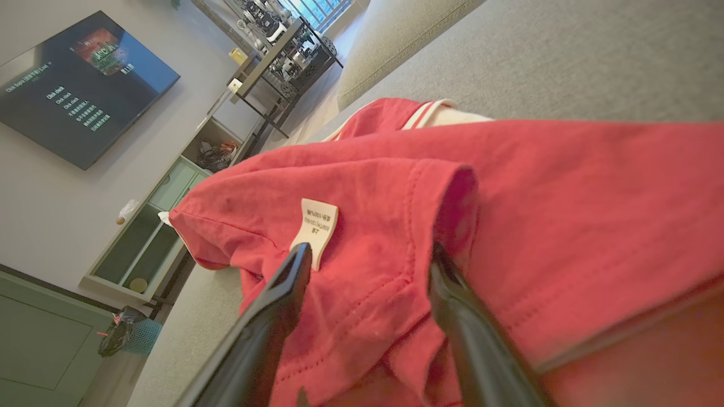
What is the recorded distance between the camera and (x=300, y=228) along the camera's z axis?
0.156 meters

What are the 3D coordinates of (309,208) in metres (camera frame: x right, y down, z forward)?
(-0.028, -0.009, 0.145)

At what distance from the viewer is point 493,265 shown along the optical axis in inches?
3.97

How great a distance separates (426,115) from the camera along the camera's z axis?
0.154 meters

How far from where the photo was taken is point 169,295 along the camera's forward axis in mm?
1930

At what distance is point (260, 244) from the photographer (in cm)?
18.1

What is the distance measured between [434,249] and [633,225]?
0.057 metres

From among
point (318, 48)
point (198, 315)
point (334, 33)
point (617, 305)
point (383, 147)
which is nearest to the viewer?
point (617, 305)

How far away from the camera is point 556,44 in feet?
0.437

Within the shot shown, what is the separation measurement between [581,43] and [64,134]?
273.4 centimetres

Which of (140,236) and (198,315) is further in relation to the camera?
(140,236)

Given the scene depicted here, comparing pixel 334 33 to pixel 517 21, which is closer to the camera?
pixel 517 21

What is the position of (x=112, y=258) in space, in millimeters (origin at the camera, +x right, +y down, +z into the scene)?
(-1594, 204, 1732)

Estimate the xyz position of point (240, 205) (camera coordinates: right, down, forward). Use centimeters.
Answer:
(-8.3, -1.4, 18.9)

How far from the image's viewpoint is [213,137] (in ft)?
8.098

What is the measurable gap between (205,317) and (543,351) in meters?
0.290

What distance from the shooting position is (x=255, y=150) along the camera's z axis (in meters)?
2.812

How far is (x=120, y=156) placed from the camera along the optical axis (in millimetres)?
2043

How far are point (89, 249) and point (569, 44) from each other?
8.306 ft

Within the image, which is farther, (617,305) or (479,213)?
(479,213)

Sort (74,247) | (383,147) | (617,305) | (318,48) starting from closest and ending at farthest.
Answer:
(617,305) → (383,147) → (74,247) → (318,48)

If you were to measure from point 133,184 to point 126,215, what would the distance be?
358 millimetres
